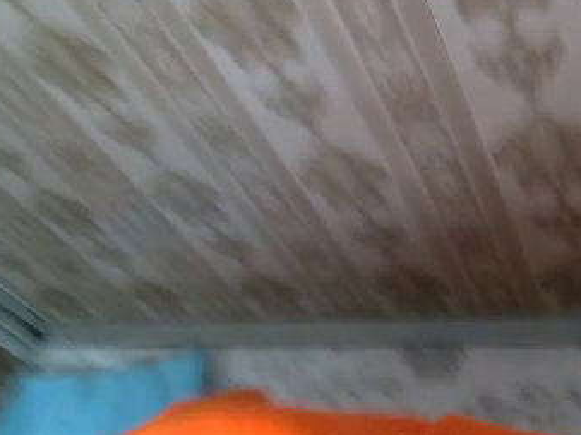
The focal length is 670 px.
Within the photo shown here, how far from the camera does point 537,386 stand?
18.36 inches

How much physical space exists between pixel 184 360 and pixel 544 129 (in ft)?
1.266

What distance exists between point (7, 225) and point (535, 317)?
1.610 ft

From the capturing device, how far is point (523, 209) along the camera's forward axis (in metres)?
0.433

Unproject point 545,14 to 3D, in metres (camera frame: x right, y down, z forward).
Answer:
(0.126, -0.101, 0.319)

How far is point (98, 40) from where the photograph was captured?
431mm

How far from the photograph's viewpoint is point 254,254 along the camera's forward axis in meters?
0.580

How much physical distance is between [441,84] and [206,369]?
0.360m

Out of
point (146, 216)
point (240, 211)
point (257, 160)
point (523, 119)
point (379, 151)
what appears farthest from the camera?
point (146, 216)

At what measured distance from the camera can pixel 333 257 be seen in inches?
21.53

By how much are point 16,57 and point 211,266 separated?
24.0cm

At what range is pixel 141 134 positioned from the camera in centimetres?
49.5

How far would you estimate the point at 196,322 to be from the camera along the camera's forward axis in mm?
702

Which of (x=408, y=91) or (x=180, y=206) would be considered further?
(x=180, y=206)

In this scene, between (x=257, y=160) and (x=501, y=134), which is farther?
(x=257, y=160)

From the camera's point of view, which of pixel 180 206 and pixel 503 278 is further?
pixel 180 206

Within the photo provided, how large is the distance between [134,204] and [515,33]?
0.351 metres

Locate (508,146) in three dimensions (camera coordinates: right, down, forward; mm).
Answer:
(132, -43, 395)

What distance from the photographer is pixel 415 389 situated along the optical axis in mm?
515

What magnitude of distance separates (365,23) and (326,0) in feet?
0.078

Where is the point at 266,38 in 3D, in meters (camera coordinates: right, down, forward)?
(-0.013, -0.102, 0.388)

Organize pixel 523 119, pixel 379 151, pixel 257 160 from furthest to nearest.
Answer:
pixel 257 160 > pixel 379 151 > pixel 523 119

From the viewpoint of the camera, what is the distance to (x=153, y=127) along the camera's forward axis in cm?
48.3
